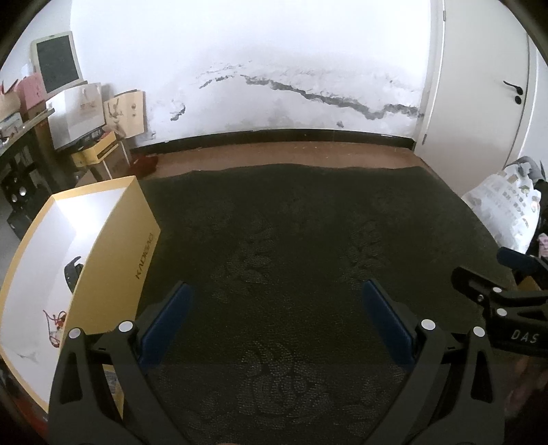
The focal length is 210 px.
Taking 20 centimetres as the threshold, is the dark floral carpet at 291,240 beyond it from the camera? Yes.
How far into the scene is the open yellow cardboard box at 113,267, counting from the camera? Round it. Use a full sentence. The depth of the open yellow cardboard box at 113,267 is 18 centimetres.
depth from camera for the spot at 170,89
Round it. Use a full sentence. The spot at 170,89 appears at a camera distance of 115 centimetres.
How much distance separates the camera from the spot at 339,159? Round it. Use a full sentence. The distance between the lens and the spot at 339,159 is 137 centimetres.
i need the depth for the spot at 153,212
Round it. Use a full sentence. The spot at 153,212 appears at a camera distance of 34 centimetres.
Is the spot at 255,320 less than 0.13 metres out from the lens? No.
